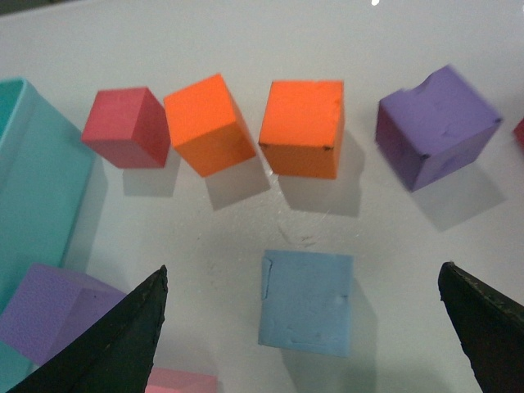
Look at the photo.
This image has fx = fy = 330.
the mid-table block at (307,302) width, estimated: 0.055 m
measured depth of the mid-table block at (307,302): 0.204 m
